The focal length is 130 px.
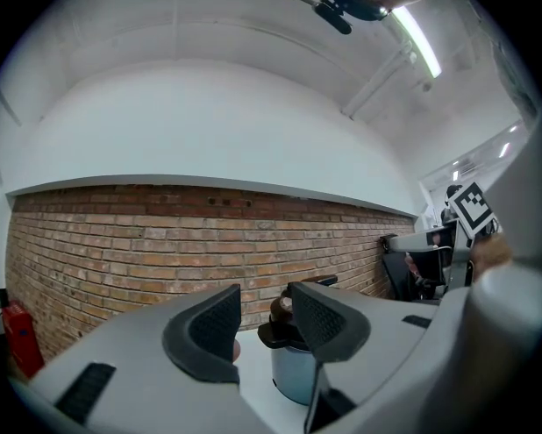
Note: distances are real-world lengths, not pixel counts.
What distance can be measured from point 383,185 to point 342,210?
682mm

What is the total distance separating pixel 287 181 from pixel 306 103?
1.058 m

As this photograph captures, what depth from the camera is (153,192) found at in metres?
0.533

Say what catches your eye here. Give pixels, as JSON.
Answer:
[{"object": "cooker", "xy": [290, 380]}]

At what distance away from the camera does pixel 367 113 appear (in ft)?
5.107

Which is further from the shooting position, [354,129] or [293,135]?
[354,129]

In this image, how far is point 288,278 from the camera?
65.4 centimetres

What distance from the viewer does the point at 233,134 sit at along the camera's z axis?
62.6 centimetres

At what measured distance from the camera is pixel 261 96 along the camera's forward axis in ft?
2.788

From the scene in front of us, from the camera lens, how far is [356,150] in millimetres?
1097

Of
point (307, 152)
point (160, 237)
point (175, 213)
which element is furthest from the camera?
point (307, 152)

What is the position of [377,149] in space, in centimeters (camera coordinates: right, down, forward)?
(144.4, -91.0, 141.8)

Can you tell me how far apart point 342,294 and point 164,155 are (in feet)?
2.393

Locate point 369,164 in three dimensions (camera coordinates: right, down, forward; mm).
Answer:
(991, -527, 1117)

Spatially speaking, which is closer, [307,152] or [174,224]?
[174,224]

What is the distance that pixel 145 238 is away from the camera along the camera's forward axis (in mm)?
466

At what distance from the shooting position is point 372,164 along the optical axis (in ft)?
3.763

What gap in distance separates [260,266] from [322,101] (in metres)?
1.914
